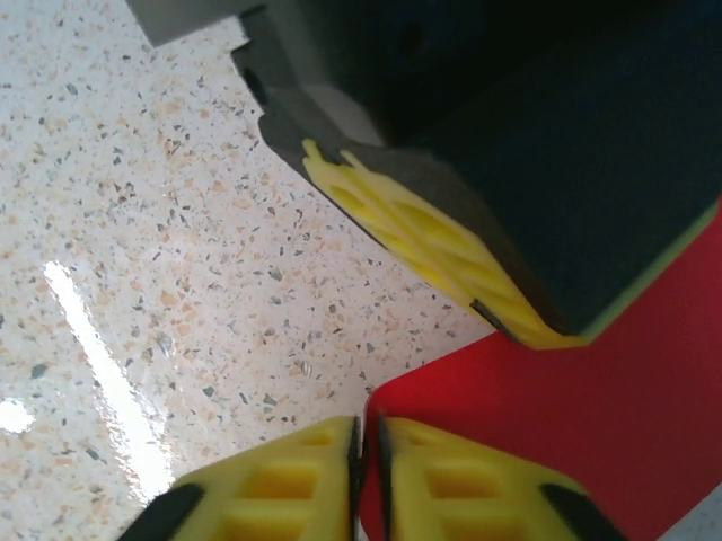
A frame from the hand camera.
Q: Is the surface at (568, 429) less than 20 cm away from where the picture was taken? (Y/N)
A: Y.
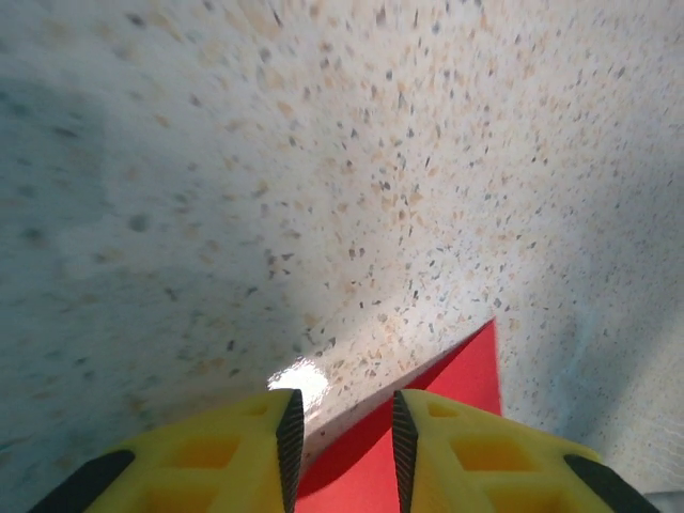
Q: Is the surface at (188, 138) less than 3 cm away from where the picture was taken? (Y/N)
A: N.
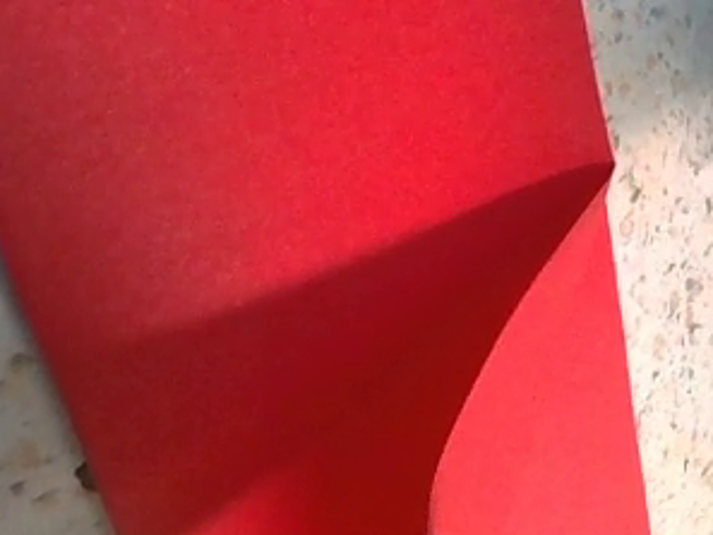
Q: Is the surface at (438, 363) less than 27 cm away from where the picture was taken? (Y/N)
A: Y.
